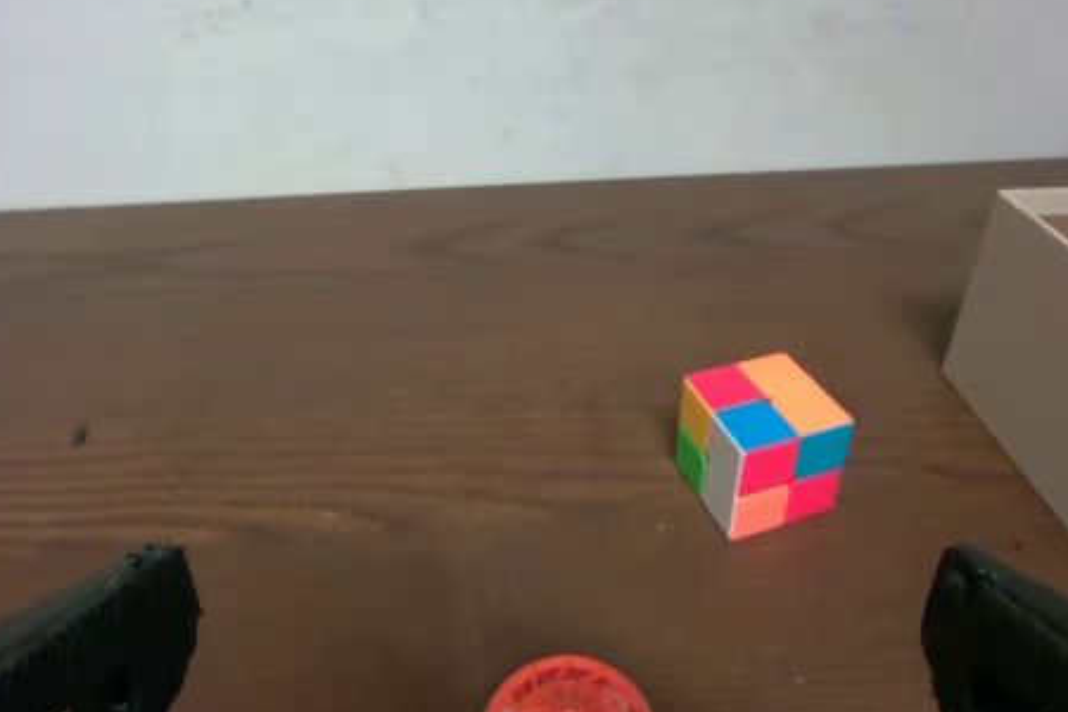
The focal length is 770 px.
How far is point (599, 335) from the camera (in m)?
0.44
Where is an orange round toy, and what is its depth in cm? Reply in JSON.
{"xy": [566, 701], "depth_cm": 22.9}
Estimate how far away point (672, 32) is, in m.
0.56
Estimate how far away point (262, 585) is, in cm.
29.7
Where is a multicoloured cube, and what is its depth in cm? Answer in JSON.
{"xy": [765, 430], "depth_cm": 29.1}
